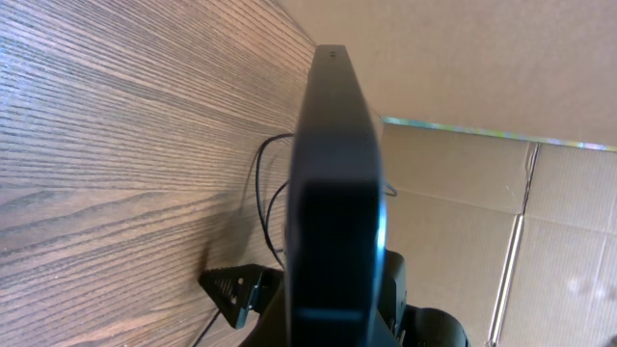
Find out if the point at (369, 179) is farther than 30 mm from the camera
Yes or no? Yes.
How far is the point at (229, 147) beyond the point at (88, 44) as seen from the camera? Approx. 154 mm.
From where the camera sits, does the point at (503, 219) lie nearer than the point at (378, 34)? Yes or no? No.
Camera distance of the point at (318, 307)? Approx. 57 mm.
